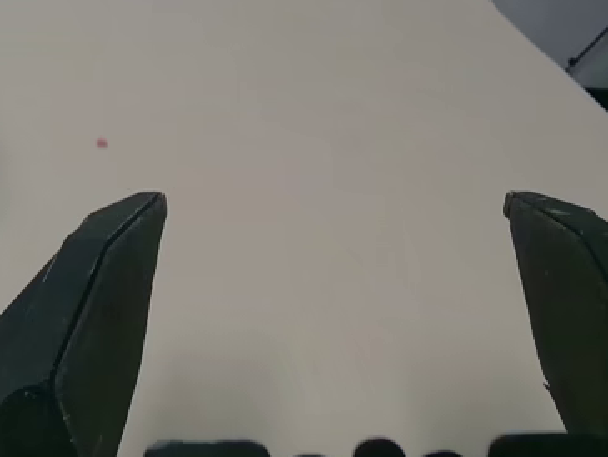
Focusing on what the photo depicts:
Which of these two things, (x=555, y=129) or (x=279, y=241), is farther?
(x=555, y=129)

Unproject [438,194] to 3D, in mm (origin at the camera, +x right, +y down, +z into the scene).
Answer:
(56, -15, 276)

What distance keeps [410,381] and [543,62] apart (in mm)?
268

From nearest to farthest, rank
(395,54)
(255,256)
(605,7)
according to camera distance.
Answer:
(255,256) < (395,54) < (605,7)

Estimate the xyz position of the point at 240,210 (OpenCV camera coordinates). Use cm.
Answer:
(-2.3, -0.7, 24.5)

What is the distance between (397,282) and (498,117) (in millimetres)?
143

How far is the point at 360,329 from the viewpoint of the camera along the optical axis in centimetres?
21.4

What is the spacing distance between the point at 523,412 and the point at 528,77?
0.23m

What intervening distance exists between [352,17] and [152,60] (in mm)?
141

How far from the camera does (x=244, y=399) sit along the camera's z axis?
0.614ft

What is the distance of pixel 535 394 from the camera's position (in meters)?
0.21

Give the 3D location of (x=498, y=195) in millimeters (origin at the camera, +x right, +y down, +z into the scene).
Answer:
(83, -14, 283)

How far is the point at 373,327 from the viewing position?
216 millimetres

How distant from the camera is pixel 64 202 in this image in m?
0.23

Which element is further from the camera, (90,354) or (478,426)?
(478,426)

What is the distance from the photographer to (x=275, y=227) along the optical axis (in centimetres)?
24.2

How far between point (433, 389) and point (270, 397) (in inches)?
1.94

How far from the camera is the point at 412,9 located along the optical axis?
0.42m

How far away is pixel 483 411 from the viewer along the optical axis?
0.656 feet

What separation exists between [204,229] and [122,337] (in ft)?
0.43

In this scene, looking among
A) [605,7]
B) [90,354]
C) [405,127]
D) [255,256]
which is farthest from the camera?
[605,7]

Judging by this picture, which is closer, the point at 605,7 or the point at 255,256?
the point at 255,256

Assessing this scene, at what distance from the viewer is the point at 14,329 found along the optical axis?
84mm
